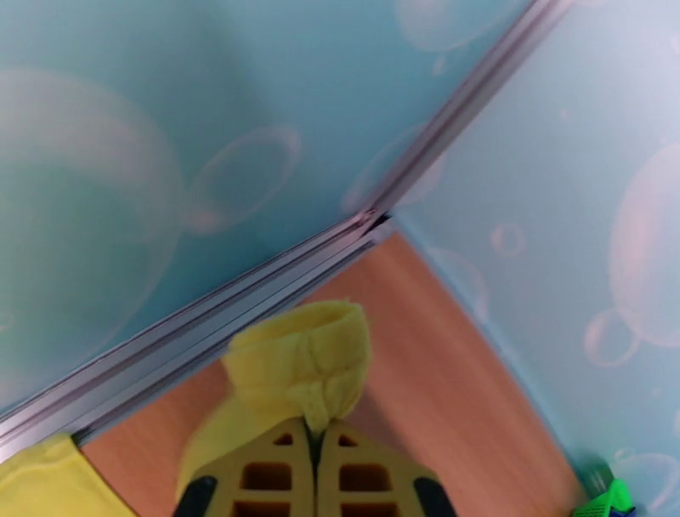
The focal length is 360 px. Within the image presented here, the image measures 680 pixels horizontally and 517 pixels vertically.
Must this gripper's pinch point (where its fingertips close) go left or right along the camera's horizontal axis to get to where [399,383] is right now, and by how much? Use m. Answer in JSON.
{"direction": "right", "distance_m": 0.082}

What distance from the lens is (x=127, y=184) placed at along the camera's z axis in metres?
0.159

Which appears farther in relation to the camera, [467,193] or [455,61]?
[467,193]

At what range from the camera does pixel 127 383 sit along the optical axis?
10.13 inches

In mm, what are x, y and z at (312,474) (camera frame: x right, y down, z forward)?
(-1, 43, 64)

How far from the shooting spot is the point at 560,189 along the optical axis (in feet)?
1.207

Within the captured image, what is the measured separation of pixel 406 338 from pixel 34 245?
1.204 feet

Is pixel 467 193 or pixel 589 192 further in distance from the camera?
pixel 467 193

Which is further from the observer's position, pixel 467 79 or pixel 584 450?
pixel 584 450

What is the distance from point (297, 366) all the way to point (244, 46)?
0.142 metres

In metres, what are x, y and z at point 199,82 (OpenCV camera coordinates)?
(-0.056, -0.083, 0.143)

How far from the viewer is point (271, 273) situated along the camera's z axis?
381 millimetres

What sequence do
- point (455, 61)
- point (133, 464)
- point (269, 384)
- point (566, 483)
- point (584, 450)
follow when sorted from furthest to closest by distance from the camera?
point (584, 450)
point (566, 483)
point (455, 61)
point (133, 464)
point (269, 384)

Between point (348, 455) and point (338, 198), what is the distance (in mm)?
340

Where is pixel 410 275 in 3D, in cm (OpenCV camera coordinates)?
(11.7, 1.8, 45.2)

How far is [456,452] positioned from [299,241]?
0.303 m

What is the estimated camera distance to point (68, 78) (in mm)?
91

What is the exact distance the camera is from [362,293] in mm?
405

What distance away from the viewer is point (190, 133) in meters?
0.166

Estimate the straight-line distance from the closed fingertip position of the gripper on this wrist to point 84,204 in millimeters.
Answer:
150

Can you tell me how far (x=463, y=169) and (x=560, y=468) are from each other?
1.581ft

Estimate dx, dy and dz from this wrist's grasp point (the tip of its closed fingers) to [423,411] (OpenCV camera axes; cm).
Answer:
(10.9, 11.1, 25.7)

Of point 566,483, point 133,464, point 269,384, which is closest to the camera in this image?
point 269,384

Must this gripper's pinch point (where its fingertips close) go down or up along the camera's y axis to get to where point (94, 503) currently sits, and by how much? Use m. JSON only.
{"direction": "down", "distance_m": 0.134}

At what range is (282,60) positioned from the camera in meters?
0.168

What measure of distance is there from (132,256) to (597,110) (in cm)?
49.5

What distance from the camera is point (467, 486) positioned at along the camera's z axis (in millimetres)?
309
